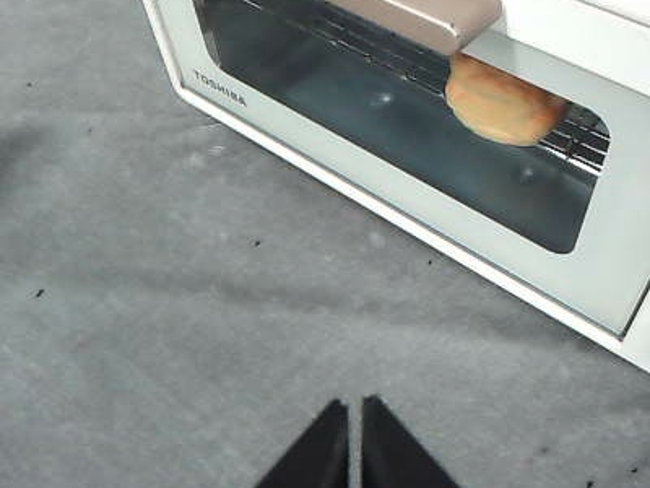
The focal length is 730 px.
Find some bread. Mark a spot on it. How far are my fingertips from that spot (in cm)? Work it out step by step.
Where the fingertips would meet: at (356, 422), depth ≈ 12.3 cm
Bread: at (494, 103), depth ≈ 31.3 cm
Ahead = object depth - fingertip depth = 31.3 - 12.3 = 19.0 cm
Right of the fingertips ≈ 6.0 cm
Down from the fingertips ≈ -9.1 cm
Straight-line distance = sqrt(ahead^2 + right^2 + down^2) = sqrt(19.0^2 + 6.0^2 + (-9.1)^2) = 21.9 cm
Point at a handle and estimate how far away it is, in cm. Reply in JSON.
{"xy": [437, 12], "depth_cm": 23.0}
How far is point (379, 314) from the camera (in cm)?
39.0
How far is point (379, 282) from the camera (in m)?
0.40
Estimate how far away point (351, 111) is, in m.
0.44
